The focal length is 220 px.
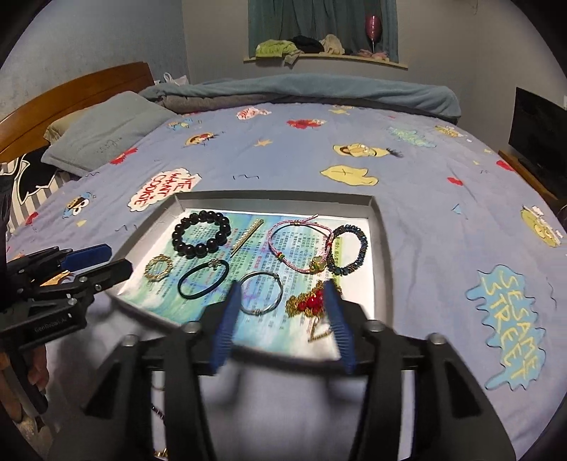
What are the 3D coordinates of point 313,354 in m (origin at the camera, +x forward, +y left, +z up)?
(0.149, -0.025, -0.095)

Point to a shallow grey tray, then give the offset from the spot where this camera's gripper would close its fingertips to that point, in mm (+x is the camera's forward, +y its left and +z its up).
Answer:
[377,227], offset (87, -102, 42)

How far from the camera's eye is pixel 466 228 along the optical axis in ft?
0.74

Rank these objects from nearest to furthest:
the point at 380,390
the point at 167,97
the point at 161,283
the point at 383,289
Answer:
1. the point at 380,390
2. the point at 383,289
3. the point at 161,283
4. the point at 167,97

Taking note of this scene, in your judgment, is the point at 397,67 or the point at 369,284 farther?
the point at 397,67

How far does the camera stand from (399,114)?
2.501 ft

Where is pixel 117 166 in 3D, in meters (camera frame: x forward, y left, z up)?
(0.533, 0.523, 0.212)

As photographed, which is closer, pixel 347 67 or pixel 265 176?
pixel 265 176

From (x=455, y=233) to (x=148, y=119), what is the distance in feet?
4.03

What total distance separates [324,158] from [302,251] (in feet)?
0.84

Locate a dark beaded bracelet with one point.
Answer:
(349,250)

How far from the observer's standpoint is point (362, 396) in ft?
0.38

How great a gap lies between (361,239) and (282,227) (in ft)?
0.32

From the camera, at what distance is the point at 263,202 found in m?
0.29

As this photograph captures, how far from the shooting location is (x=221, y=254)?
0.24 m

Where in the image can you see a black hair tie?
(202,283)

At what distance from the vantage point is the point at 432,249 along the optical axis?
0.21 metres

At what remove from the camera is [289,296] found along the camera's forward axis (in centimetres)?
19.6

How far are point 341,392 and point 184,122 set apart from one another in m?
1.03

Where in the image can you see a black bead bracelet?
(201, 235)

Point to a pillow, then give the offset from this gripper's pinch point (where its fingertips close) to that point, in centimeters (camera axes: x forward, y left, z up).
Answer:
[106, 138], offset (49.8, 72.4, 42.6)

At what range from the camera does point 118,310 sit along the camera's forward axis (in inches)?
7.53

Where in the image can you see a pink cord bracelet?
(299, 248)
